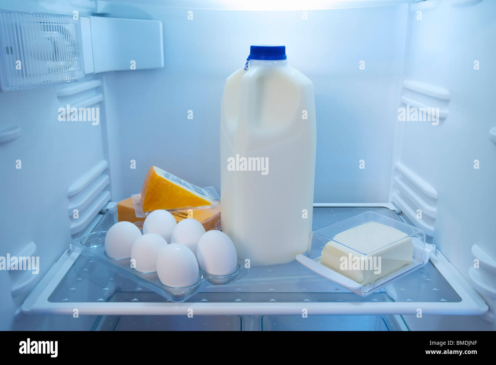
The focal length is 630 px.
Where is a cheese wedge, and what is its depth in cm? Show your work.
Position in the image: (178, 214)
Edges: (117, 210), (219, 217)
Size in pixels = √((219 - 117)² + (217 - 210)²) = 102 px
Real size ≈ 13.0 cm
Depth = focal length × real size / size in pixels = 630 × 13.0 / 102 = 80.3 cm
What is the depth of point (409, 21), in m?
0.860
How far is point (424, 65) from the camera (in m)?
0.817
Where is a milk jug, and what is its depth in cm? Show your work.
Position in the image: (268, 157)
Edges: (268, 46), (268, 264)
Size in pixels = 264 - 46 = 218 px
Real size ≈ 24.9 cm
Depth = focal length × real size / size in pixels = 630 × 24.9 / 218 = 72.0 cm
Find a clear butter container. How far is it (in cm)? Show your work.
Position in the image: (366, 251)
Edges: (296, 257), (433, 247)
Size in pixels = √((433 - 296)² + (257 - 247)²) = 137 px
Real size ≈ 15.5 cm
Depth = focal length × real size / size in pixels = 630 × 15.5 / 137 = 71.3 cm
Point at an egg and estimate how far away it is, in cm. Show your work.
Position in the image: (216, 254)
Edges: (206, 232), (227, 274)
Size in pixels = √((227 - 206)² + (274 - 232)²) = 47 px
Real size ≈ 5.2 cm
Depth = focal length × real size / size in pixels = 630 × 5.2 / 47 = 69.7 cm
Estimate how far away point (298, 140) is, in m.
0.709
